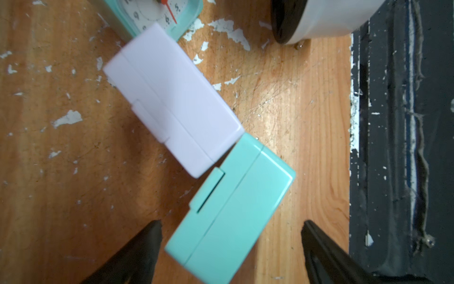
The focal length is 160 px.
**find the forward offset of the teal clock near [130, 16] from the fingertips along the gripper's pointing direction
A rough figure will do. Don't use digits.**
four centimetres

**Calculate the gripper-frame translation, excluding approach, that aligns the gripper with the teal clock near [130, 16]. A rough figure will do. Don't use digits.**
five centimetres left and ten centimetres up

